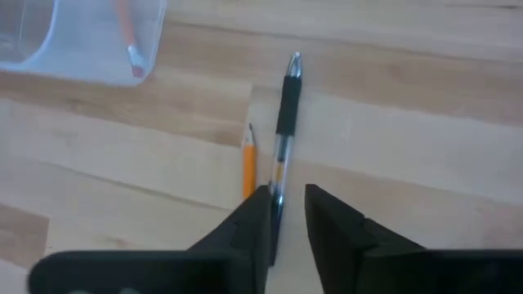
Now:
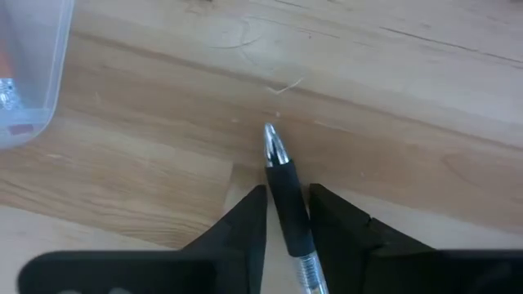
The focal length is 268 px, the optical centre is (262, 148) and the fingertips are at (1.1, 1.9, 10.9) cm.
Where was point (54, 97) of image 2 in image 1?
[154, 55]
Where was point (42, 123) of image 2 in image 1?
[148, 70]
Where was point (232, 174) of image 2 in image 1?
[255, 93]
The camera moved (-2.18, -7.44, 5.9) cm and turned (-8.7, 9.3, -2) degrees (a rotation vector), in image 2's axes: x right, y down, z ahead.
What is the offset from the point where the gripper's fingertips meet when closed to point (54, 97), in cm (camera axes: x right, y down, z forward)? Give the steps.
Same point in image 1: (154, 55)
Lens distortion: small
Without the rotation = (154, 55) rotated by (8.7, -9.3, 2) degrees = (94, -10)
Disparity in y = -10 − 97 = -107 px
Pixels from centre = -10 − 148 = -158 px
Depth = (focal length × move down − pixels from centre × move ahead) / disparity = (268 × (-7.44) − (-158) × 5.9) / (-107) = (-1993.92 − (-932.2)) / (-107) = -1061.72 / (-107) = 9.9 cm
Right of the camera = (x − centre x) × depth / focal length = (54 − 262) × 9.9 / 268 = -7.7 cm
Down from the camera = (y − centre y) × depth / focal length = (97 − 148) × 9.9 / 268 = -1.9 cm
From the fingertips = (right, down, depth) − fingertips = (-7.7, -1.9, 9.9) − (1.1, 1.9, 10.9) = (-8.8, -3.8, -1.0) cm
Between the fingers? no
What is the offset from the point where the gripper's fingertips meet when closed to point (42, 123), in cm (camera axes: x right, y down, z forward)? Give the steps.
Same point in image 1: (148, 70)
Lens distortion: small
Without the rotation = (148, 70) rotated by (8.7, -9.3, 2) degrees = (87, 8)
Disparity in y = 8 − 123 = -115 px
Pixels from centre = 8 − 148 = -140 px
Depth = (focal length × move down − pixels from centre × move ahead) / disparity = (268 × (-7.44) − (-140) × 5.9) / (-115) = (-1993.92 − (-826)) / (-115) = -1167.92 / (-115) = 10.2 cm
Right of the camera = (x − centre x) × depth / focal length = (42 − 262) × 10.2 / 268 = -8.4 cm
Down from the camera = (y − centre y) × depth / focal length = (123 − 148) × 10.2 / 268 = -1.0 cm
From the fingertips = (right, down, depth) − fingertips = (-8.4, -1.0, 10.2) − (1.1, 1.9, 10.9) = (-9.5, -2.9, -0.7) cm
Between the fingers? no
